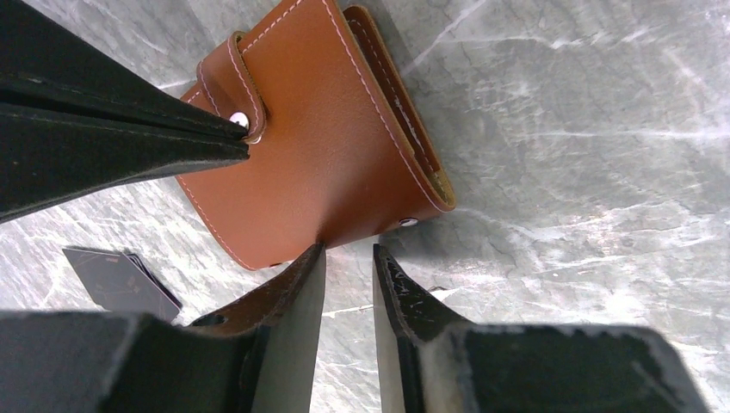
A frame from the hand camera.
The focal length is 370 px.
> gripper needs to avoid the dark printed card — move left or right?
right
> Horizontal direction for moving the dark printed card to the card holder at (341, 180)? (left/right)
right
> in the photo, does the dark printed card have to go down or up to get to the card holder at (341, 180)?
up
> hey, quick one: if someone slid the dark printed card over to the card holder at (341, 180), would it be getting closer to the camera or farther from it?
closer
